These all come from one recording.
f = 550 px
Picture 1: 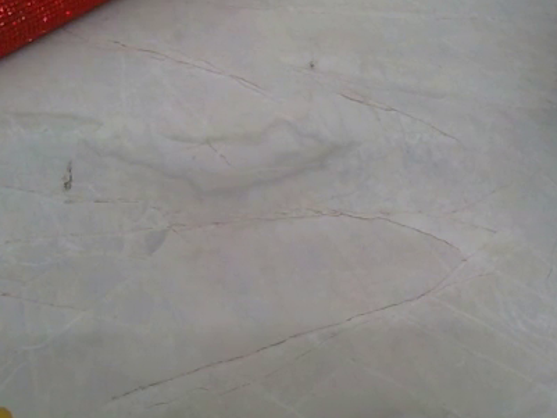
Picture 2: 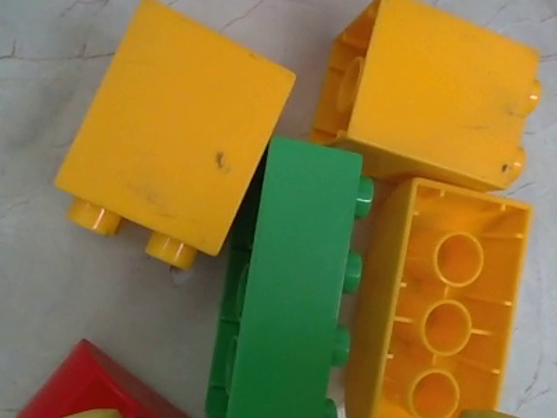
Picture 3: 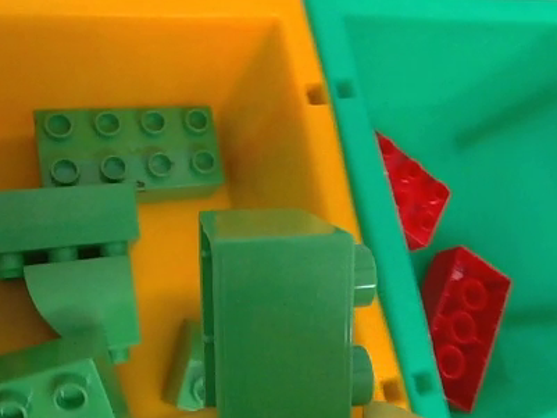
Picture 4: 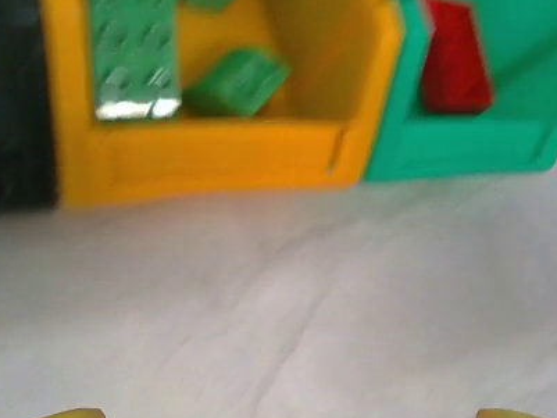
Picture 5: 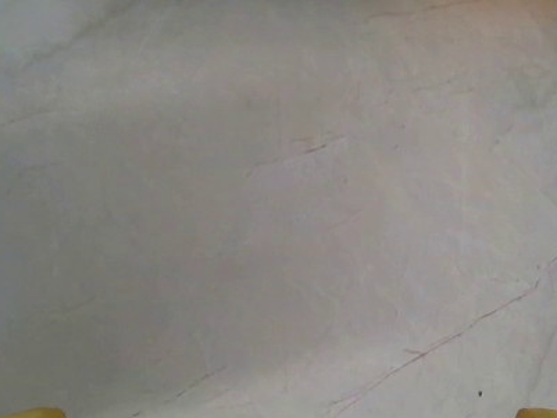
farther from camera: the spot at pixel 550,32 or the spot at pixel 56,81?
The spot at pixel 550,32
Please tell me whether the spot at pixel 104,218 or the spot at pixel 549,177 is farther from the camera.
The spot at pixel 549,177
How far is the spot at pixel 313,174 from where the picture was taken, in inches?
7.4 inches
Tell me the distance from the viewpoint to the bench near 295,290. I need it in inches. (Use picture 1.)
6.7 inches
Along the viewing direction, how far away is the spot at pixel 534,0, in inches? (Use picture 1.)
11.5 inches
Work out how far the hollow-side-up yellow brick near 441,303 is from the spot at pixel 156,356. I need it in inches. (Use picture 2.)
2.7 inches
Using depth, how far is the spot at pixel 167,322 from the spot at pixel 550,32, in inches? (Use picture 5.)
8.2 inches
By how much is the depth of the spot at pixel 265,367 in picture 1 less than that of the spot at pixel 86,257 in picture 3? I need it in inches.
1.0 inches
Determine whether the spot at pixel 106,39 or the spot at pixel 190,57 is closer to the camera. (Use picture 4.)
The spot at pixel 106,39
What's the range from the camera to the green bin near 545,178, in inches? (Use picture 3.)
9.1 inches
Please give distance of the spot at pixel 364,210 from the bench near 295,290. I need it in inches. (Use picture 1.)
1.7 inches
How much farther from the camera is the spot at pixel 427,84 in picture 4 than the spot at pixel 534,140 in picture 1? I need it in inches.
2.3 inches
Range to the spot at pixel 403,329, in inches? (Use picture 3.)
6.0 inches
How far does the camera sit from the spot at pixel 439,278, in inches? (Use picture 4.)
10.8 inches
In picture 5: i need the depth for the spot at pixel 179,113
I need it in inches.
6.9 inches
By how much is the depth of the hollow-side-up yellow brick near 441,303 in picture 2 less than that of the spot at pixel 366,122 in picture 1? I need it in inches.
3.9 inches
